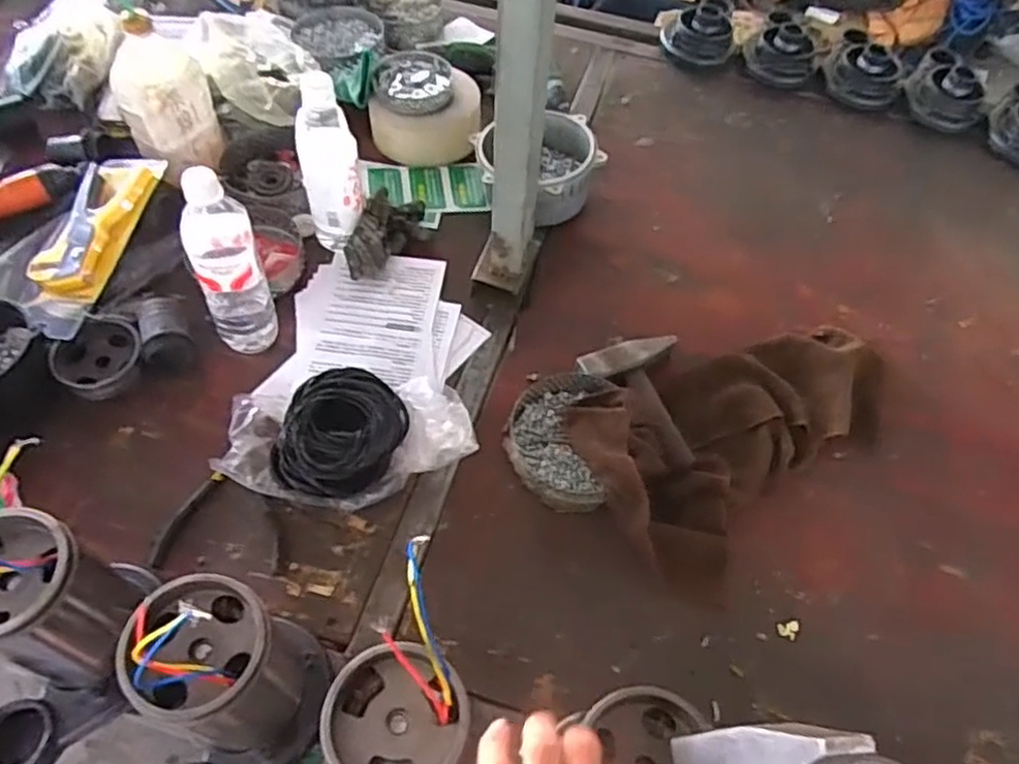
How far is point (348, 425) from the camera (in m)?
0.682
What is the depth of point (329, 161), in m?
0.787
